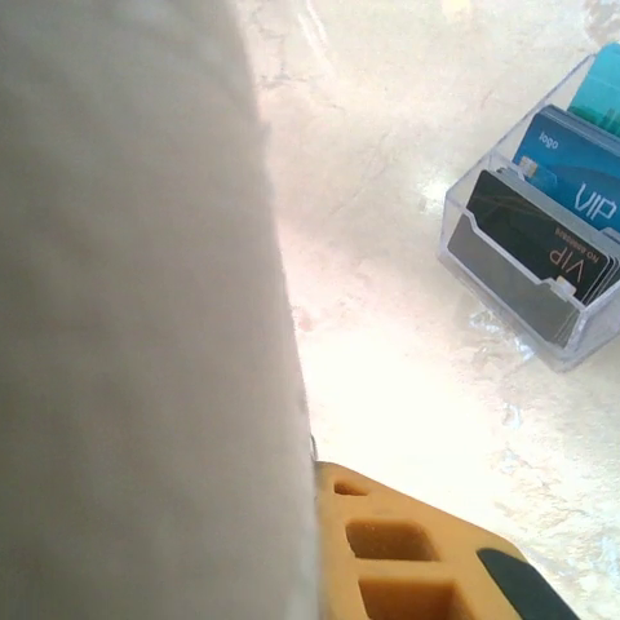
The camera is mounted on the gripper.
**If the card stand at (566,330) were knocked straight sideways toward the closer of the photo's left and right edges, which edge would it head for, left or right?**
Right

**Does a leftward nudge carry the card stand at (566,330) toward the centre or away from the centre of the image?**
Toward the centre

